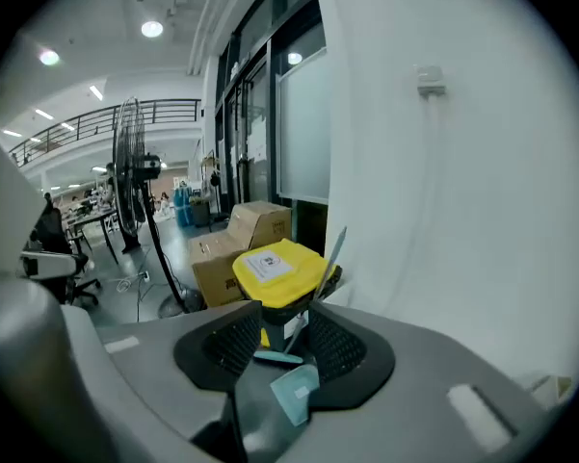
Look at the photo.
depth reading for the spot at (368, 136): 41 centimetres
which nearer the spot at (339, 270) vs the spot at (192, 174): the spot at (339, 270)
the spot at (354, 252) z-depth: 55 centimetres
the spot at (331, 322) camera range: 8 centimetres
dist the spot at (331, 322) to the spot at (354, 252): 53 centimetres
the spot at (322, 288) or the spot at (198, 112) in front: the spot at (322, 288)
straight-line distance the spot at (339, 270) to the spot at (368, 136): 52 centimetres
